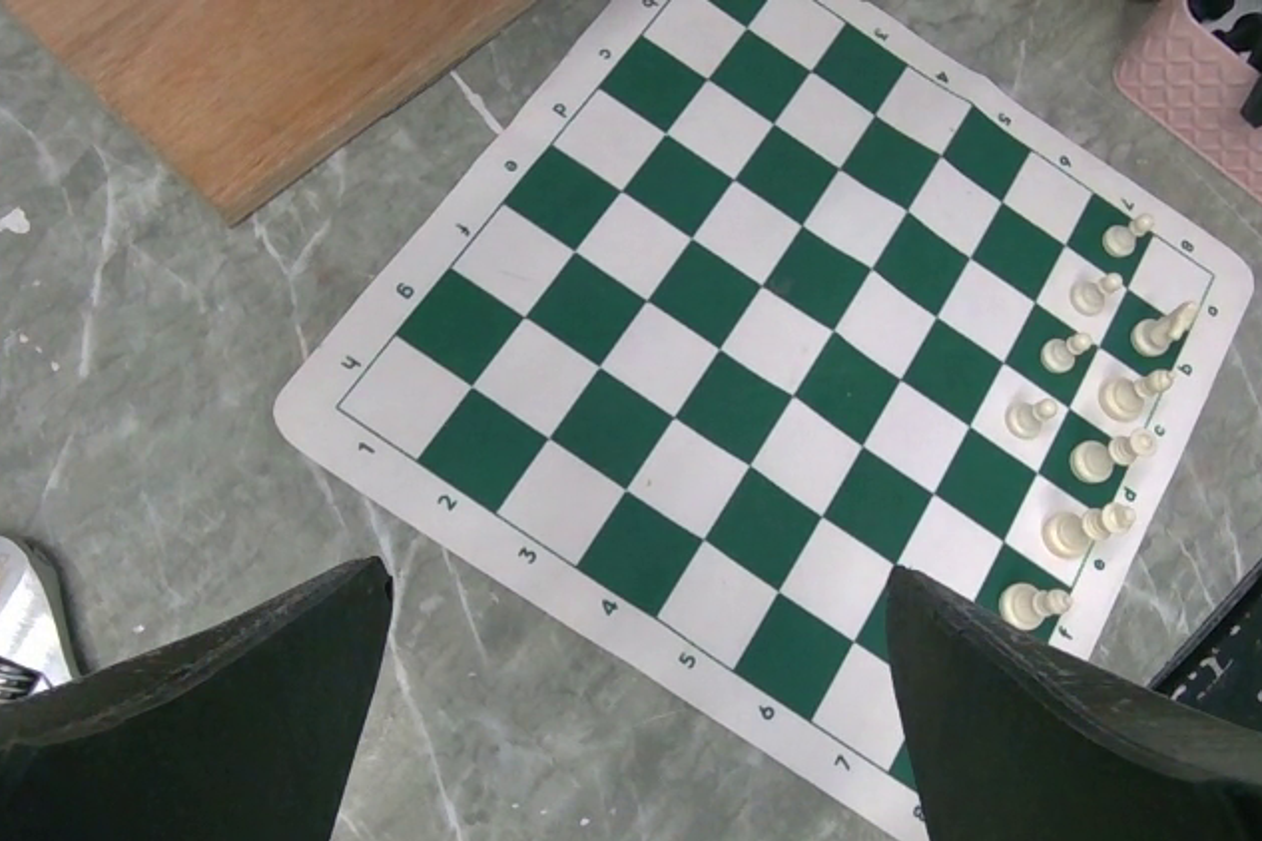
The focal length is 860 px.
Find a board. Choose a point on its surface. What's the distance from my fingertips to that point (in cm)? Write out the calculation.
Where the fingertips would meet: at (634, 585), depth: about 14.9 cm
Board: at (668, 377), depth: about 36.0 cm
Ahead = object depth - fingertip depth = 36.0 - 14.9 = 21.1 cm
Right of the fingertips: about 0.6 cm
Down from the fingertips: about -6.2 cm
Total distance = sqrt(ahead^2 + right^2 + down^2) = sqrt(21.1^2 + 0.6^2 + (-6.2)^2) = 22.0 cm
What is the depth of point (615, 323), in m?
0.361
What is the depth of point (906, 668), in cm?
13.5
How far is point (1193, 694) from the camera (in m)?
0.372
